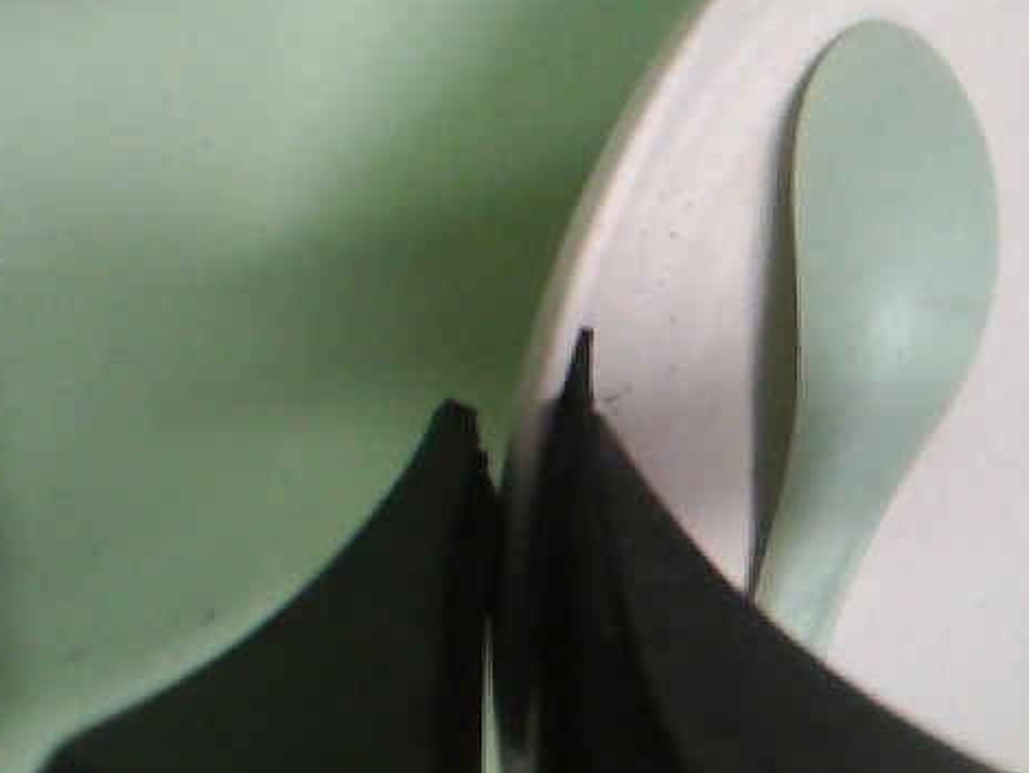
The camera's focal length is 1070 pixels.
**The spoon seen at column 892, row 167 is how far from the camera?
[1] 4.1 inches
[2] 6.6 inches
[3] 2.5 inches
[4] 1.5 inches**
[2]

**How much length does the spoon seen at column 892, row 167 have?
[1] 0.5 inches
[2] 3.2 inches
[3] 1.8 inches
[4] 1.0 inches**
[2]

